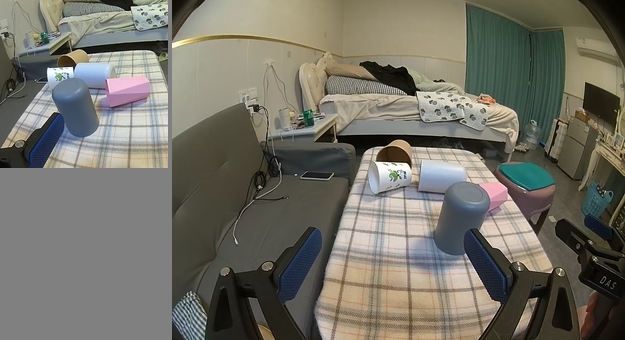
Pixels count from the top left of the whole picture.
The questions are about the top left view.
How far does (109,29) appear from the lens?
4.668ft

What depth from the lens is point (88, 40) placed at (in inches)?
61.17

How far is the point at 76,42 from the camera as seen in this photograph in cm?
159.1

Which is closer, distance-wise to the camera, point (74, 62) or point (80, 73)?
point (80, 73)

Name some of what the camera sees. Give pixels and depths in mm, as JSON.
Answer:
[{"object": "grey cup", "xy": [75, 107], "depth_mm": 238}, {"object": "pink faceted cup", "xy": [128, 90], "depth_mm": 285}]

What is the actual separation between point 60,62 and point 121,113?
28.6 cm

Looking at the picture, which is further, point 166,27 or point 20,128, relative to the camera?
point 166,27

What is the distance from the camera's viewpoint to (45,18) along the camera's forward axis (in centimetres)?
151.1

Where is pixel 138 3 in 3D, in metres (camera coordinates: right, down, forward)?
(0.660, -1.063, 1.530)

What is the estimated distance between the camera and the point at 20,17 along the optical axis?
1.24 meters

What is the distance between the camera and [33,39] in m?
1.31

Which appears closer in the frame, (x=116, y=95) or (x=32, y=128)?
(x=116, y=95)

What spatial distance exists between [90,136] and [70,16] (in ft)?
5.51

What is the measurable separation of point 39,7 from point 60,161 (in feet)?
5.63

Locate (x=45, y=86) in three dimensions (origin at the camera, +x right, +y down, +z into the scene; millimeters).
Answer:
(-135, 11, 486)

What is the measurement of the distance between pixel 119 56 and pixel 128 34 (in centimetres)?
96.9

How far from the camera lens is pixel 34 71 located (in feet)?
3.34

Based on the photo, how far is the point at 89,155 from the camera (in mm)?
232
